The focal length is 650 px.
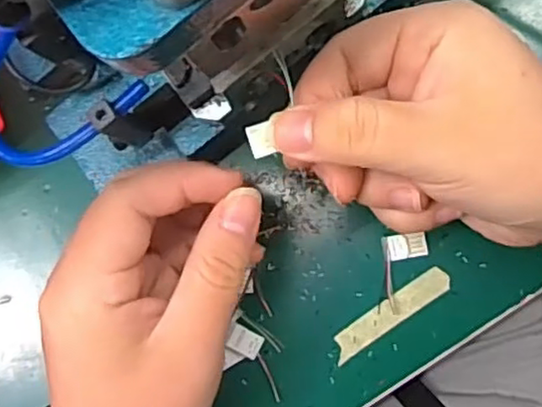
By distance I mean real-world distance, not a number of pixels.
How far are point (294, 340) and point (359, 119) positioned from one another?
0.138 m

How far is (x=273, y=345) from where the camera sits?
310 mm

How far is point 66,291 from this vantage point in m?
0.224

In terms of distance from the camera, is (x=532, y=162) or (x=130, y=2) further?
(x=532, y=162)

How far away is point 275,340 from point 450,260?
0.298 ft

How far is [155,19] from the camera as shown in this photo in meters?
0.145

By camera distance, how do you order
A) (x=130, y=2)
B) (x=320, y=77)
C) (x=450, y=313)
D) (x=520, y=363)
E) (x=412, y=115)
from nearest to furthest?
(x=130, y=2)
(x=412, y=115)
(x=320, y=77)
(x=450, y=313)
(x=520, y=363)

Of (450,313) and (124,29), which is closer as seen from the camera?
(124,29)

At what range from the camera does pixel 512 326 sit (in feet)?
1.619

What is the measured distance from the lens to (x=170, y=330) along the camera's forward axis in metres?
0.232

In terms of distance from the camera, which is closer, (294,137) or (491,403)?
(294,137)

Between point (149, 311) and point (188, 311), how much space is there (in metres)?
0.015

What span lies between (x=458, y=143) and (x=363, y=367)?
5.39 inches

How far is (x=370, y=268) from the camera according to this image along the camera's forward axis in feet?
1.008

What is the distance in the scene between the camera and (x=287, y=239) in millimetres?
314

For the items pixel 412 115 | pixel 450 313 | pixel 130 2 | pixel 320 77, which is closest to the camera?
pixel 130 2

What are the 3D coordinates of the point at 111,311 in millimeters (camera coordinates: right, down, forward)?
(-55, 37, 225)

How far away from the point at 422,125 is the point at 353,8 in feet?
0.266

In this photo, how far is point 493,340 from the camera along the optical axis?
1.649 feet

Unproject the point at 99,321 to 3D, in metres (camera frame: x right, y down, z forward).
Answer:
(-0.059, 0.040, 0.223)

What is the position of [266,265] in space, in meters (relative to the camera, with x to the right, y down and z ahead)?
(-0.002, 0.030, 0.315)

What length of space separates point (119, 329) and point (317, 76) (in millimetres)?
115

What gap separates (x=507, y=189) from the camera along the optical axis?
0.214 meters
